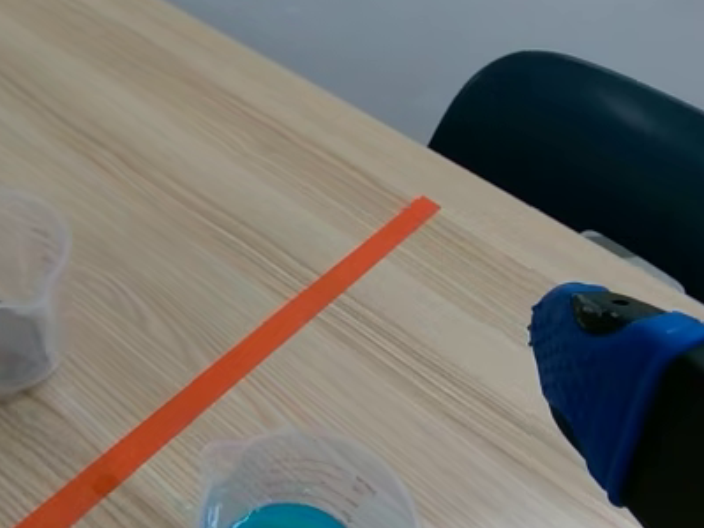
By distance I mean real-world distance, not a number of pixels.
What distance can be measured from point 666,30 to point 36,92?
109.6 centimetres

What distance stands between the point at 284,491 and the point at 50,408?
15.3 centimetres

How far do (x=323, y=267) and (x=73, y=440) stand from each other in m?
0.212

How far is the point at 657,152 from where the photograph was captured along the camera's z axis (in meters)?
0.621

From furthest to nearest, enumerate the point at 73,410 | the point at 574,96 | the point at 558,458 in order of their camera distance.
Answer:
the point at 574,96, the point at 558,458, the point at 73,410

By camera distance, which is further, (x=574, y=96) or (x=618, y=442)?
(x=574, y=96)

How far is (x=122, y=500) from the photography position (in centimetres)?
35.3

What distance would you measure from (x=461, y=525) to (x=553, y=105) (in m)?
0.412

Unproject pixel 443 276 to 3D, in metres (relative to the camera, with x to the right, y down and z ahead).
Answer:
(0.068, 0.010, 0.526)

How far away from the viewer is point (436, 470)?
0.406m

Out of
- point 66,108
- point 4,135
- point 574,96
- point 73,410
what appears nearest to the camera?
point 73,410

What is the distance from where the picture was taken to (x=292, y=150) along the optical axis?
595mm

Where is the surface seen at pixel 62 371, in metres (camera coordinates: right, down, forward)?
(-0.172, 0.064, 0.400)

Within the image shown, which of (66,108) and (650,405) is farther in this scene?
(66,108)

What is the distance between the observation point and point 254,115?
2.044 feet

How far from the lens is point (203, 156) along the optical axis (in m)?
0.568

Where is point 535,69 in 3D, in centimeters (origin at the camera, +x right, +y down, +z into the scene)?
(16.8, -17.9, 65.2)

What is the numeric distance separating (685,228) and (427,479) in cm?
35.7

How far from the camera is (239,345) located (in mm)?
441

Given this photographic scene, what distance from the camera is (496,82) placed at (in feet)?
2.173

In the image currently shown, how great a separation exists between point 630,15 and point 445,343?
963mm

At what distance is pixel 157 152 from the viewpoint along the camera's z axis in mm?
560

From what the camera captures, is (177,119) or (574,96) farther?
(574,96)
